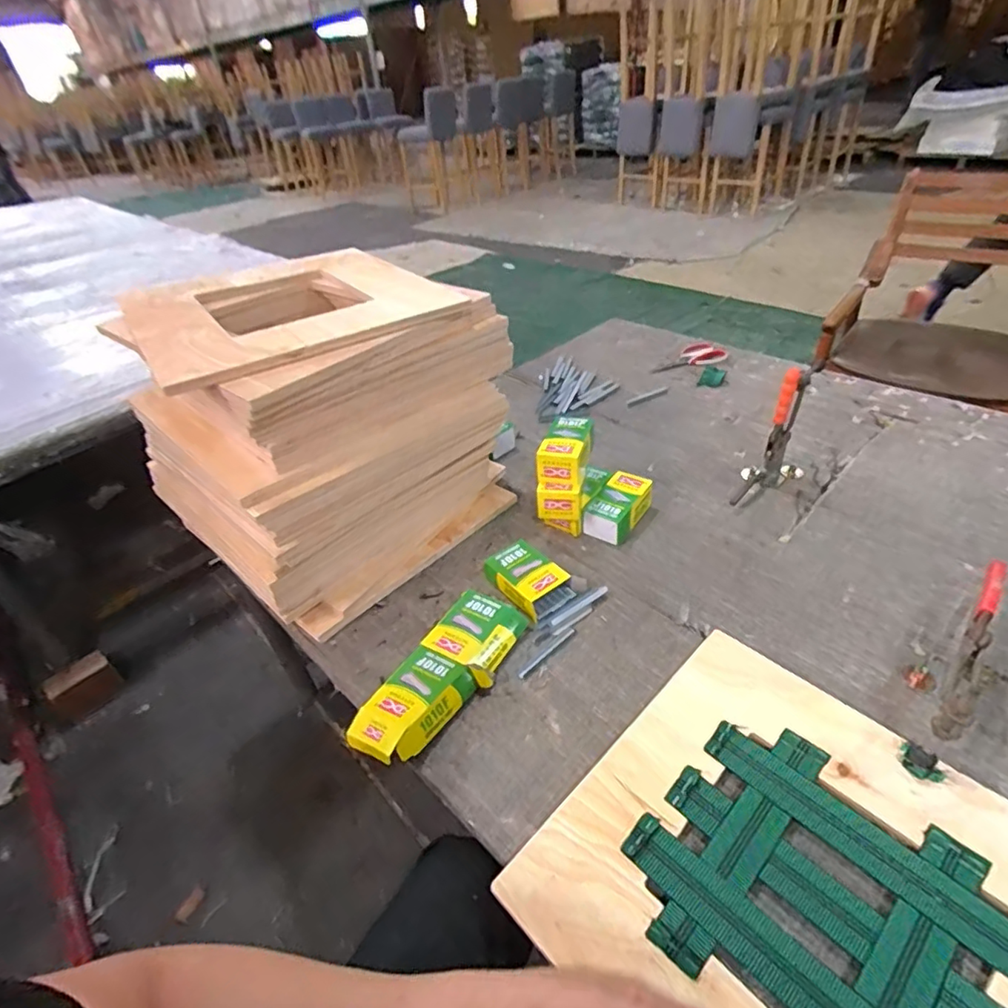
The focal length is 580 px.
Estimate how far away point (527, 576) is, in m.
0.82
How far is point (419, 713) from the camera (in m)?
0.66
